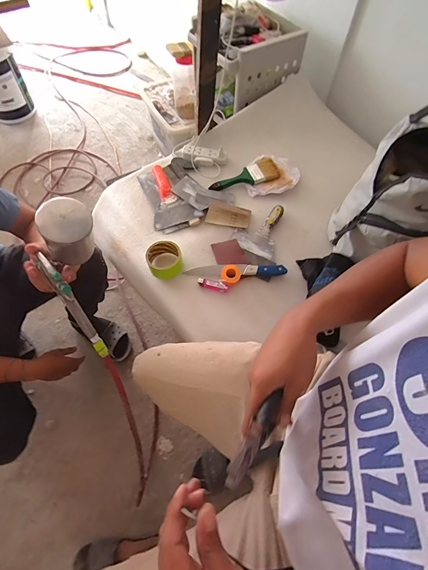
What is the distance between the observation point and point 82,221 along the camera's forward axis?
46.8cm

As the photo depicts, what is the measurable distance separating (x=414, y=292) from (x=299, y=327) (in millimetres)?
126

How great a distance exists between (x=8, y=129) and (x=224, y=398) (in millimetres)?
2221

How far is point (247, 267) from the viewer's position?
2.546 feet

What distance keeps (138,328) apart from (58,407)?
1.270ft

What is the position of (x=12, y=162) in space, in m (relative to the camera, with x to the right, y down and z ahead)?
(-1.168, -0.713, 1.763)

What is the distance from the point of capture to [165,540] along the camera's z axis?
0.259 m

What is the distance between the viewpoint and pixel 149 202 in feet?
2.960

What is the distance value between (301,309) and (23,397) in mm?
943

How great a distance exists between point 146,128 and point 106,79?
0.716m

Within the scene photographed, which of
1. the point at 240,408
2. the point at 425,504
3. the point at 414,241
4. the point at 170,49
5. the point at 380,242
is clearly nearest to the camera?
the point at 425,504

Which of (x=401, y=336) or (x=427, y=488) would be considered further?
(x=401, y=336)

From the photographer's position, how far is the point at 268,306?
0.748 metres

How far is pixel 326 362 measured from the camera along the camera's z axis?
51.7 centimetres

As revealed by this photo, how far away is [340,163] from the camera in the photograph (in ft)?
3.305

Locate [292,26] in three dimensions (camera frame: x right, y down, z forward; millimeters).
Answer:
(273, -896, 1056)

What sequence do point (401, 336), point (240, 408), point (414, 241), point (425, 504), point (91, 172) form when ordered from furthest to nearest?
point (91, 172)
point (240, 408)
point (414, 241)
point (401, 336)
point (425, 504)

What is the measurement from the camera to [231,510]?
1.615ft

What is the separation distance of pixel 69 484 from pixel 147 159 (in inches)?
63.13

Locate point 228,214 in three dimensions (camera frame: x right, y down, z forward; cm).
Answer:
(4.3, -20.2, 87.3)

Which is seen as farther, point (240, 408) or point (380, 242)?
point (380, 242)

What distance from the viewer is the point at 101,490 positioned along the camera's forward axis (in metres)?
0.944

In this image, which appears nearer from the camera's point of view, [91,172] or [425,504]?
[425,504]
